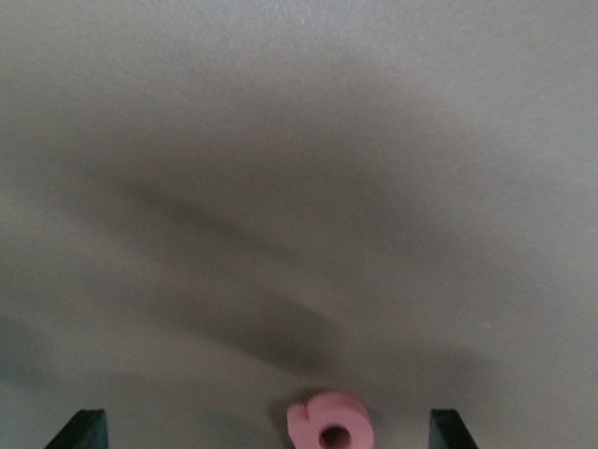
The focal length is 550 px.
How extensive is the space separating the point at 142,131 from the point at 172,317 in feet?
0.187

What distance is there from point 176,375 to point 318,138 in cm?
8.8

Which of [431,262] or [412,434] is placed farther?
[412,434]

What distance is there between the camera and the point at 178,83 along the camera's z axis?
0.145m

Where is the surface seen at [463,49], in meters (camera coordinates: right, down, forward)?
(0.044, -0.047, 0.145)

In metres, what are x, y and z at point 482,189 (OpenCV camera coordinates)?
(0.053, -0.010, 0.158)

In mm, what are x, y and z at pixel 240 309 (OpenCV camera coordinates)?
(-18, 26, 168)

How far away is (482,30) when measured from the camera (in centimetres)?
14.3

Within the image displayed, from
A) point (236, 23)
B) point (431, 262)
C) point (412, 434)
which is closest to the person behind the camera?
point (236, 23)

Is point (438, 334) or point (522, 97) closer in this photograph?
point (522, 97)

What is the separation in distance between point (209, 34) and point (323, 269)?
0.240 ft

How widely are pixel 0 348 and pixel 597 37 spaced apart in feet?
0.639

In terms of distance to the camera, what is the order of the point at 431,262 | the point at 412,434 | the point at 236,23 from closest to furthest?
the point at 236,23 → the point at 431,262 → the point at 412,434

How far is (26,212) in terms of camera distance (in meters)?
0.155

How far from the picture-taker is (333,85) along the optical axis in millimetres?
147

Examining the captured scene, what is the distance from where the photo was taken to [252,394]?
0.179 metres

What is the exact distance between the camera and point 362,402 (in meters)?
0.182

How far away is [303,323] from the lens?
0.171 metres

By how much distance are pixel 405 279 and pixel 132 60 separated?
99 mm

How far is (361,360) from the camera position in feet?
0.578

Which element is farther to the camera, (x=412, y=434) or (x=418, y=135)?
(x=412, y=434)

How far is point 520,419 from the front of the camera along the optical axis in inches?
7.36

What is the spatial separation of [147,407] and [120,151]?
0.276ft
